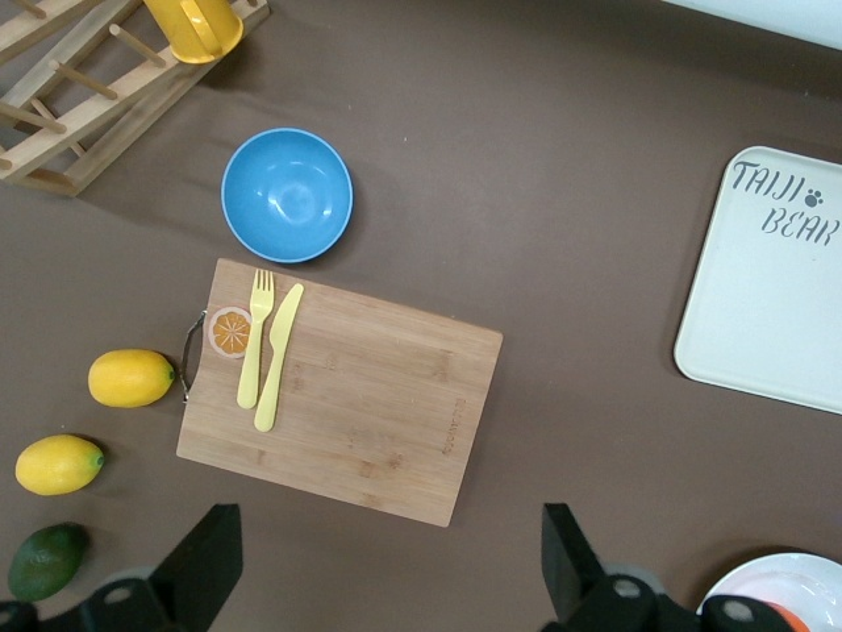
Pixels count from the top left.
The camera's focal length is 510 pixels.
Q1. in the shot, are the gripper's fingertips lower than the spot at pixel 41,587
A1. No

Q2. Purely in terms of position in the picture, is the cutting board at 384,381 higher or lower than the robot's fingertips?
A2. Higher

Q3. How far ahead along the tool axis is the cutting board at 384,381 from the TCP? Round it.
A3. Roughly 16 in

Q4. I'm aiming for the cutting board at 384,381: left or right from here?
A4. Left

